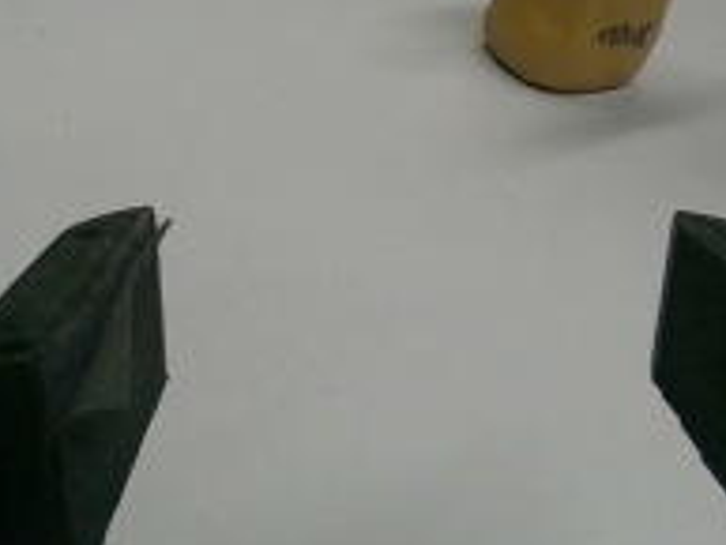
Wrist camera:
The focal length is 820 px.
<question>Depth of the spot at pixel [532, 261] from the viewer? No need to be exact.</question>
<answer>Approximately 29 centimetres.</answer>
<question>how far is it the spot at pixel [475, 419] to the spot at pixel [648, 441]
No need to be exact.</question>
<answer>Approximately 5 centimetres.</answer>
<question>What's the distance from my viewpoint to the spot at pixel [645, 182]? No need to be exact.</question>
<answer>Approximately 35 centimetres.</answer>
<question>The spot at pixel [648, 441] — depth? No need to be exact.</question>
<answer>Approximately 24 centimetres.</answer>
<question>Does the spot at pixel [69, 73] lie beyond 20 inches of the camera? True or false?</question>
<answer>False.</answer>
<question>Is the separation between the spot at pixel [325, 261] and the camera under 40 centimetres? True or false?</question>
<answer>True.</answer>
